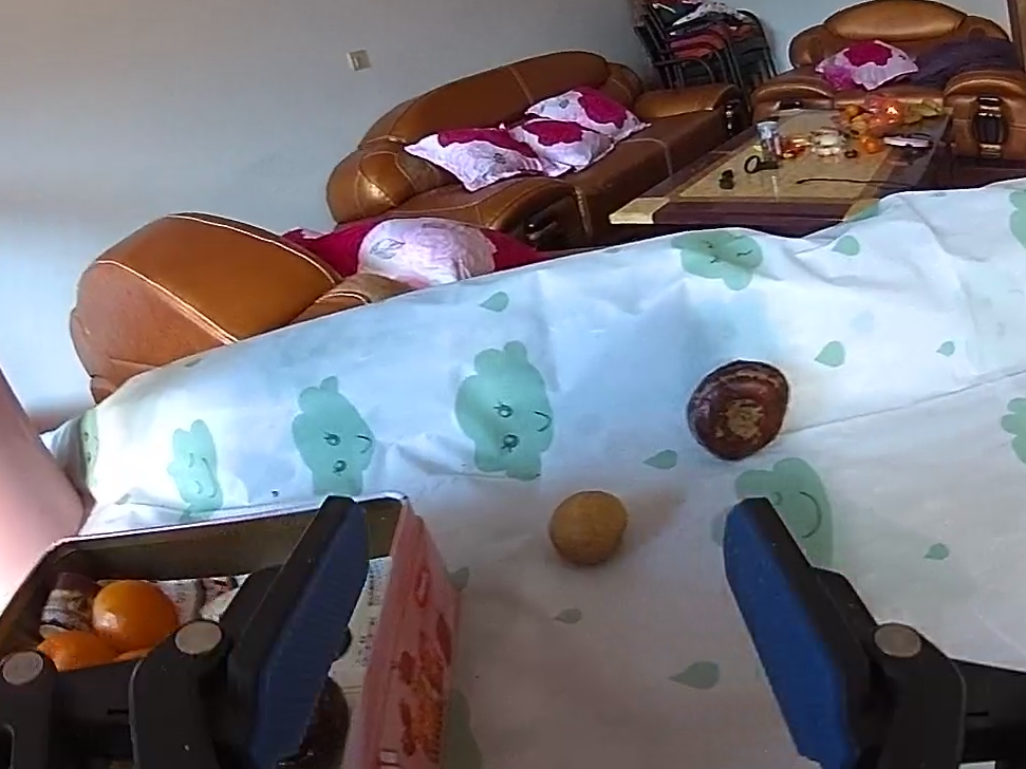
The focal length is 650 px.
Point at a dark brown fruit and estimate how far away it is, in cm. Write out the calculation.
Position in the image: (740, 407)
Edges: (702, 445), (778, 370)
Apparent size = sqrt((778 - 702)**2 + (445 - 370)**2) = 107 px
True size ~ 4.2 cm
Distance from the camera = focal length * true size / apparent size = 650 * 4.2 / 107 = 25.5 cm
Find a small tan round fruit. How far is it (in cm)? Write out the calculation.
Position in the image: (586, 529)
Edges: (576, 566), (598, 490)
Apparent size = sqrt((598 - 576)**2 + (566 - 490)**2) = 79 px
True size ~ 2.8 cm
Distance from the camera = focal length * true size / apparent size = 650 * 2.8 / 79 = 23.0 cm
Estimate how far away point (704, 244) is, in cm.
30.4
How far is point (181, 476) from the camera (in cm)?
32.3
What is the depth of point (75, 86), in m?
1.724
